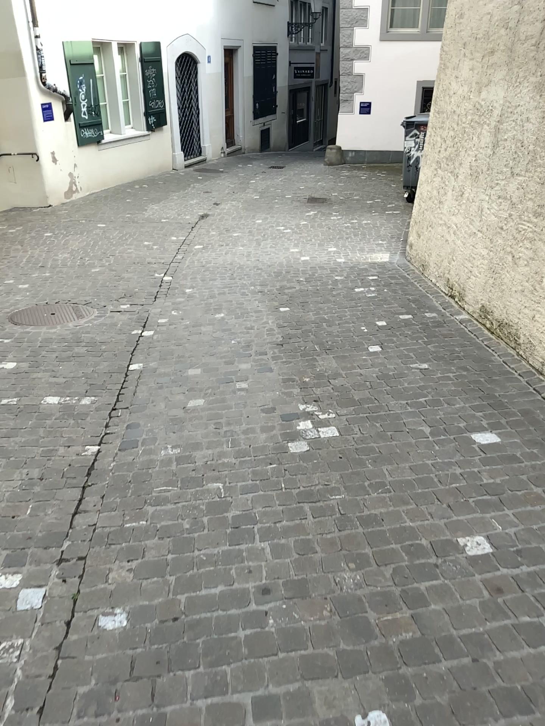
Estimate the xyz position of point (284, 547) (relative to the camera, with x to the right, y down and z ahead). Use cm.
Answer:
(5, 72, 225)

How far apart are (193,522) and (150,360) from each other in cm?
199

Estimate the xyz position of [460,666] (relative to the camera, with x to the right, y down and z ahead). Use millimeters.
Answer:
(535, 884, 1711)

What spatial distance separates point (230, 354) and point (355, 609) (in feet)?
8.33

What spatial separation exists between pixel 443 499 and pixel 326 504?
479mm

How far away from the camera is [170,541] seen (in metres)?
2.31

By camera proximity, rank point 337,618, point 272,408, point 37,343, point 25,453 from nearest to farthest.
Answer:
point 337,618 → point 25,453 → point 272,408 → point 37,343

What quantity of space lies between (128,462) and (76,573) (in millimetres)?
798

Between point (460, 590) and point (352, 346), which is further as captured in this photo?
point (352, 346)

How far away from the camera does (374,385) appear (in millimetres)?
3604

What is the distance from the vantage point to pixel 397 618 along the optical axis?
6.18 ft

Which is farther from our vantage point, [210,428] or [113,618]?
[210,428]

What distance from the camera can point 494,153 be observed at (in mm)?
4234

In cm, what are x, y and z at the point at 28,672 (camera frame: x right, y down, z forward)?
(-71, 92, 175)

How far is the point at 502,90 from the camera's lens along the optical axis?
4086 mm

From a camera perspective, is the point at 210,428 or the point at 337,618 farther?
the point at 210,428

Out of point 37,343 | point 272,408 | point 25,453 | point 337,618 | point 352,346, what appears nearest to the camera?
point 337,618

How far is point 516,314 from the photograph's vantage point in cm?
385

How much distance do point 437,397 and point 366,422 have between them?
20.3 inches

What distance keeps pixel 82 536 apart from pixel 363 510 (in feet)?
3.68

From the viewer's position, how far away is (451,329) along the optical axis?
4.50m

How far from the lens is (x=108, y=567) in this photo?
2.18 m

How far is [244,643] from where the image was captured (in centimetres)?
181
